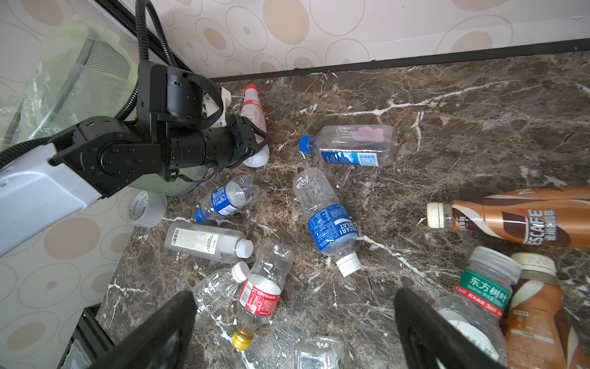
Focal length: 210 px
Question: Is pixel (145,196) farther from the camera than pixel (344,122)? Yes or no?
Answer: Yes.

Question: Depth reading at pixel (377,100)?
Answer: Roughly 392 mm.

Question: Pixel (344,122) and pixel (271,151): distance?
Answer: Roughly 168 mm.

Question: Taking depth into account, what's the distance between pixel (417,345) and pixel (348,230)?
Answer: Roughly 214 mm.

